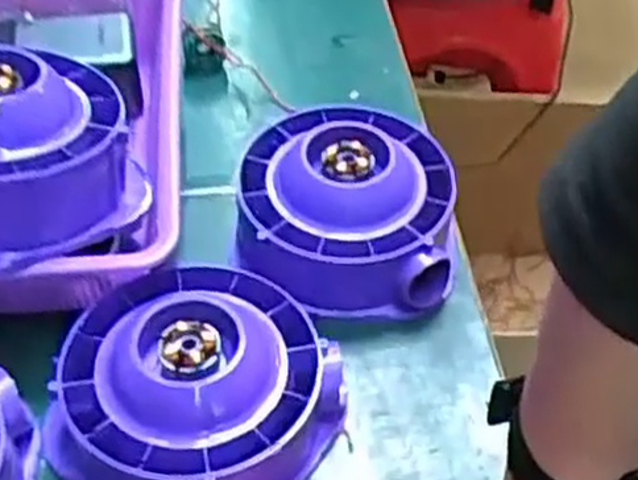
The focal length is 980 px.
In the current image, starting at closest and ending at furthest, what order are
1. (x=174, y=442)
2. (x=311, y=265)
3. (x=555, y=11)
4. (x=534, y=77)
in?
(x=174, y=442), (x=311, y=265), (x=555, y=11), (x=534, y=77)

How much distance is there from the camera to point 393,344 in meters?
0.554

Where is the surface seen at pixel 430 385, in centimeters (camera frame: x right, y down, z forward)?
(6.2, 8.1, 53.5)

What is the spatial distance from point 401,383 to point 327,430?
0.056 meters

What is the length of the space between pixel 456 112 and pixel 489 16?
5.21 inches

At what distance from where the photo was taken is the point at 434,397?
52.8 cm

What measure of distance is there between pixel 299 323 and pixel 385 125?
0.156 m

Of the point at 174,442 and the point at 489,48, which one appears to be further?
the point at 489,48

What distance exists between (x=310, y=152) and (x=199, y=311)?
0.124 metres

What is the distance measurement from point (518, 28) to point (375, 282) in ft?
2.922

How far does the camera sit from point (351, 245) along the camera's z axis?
0.538 m

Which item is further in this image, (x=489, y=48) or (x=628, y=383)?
(x=489, y=48)

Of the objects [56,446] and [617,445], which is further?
[56,446]

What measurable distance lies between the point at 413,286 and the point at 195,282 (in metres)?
0.121

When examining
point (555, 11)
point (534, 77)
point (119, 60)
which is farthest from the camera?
point (534, 77)

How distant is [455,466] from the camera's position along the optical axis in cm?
50.1

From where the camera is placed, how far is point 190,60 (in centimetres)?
69.8

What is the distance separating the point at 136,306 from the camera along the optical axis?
50.7 cm

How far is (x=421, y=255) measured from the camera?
0.541 meters

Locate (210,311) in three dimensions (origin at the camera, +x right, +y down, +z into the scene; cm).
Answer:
(-5.4, 3.6, 48.8)

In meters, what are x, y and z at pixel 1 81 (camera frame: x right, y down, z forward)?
(-0.158, -0.079, 0.505)

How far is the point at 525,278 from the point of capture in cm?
156.5

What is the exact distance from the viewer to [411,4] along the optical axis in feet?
4.137
